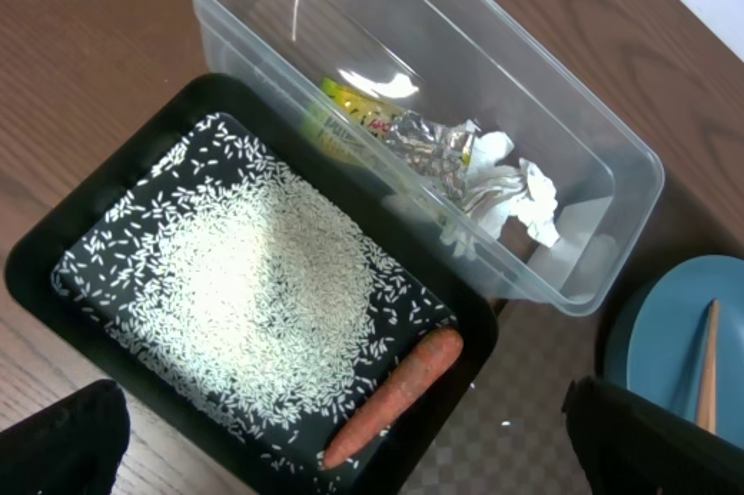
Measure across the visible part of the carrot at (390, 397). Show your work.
Physical size ≈ 12.8 cm
Endpoints: (323, 466), (456, 332)
Size in the image = √((456 - 323)² + (466 - 332)²) = 189 px
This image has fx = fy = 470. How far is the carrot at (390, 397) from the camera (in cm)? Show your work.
Distance = focal length × physical size / size in the image = 470 × 12.8 / 189 = 31.8 cm
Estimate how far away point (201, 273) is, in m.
0.316
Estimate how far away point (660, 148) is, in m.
0.441
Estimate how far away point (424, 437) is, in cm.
31.4
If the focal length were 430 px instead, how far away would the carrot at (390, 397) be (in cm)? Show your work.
Distance = focal length × physical size / size in the image = 430 × 12.8 / 189 = 29.1 cm
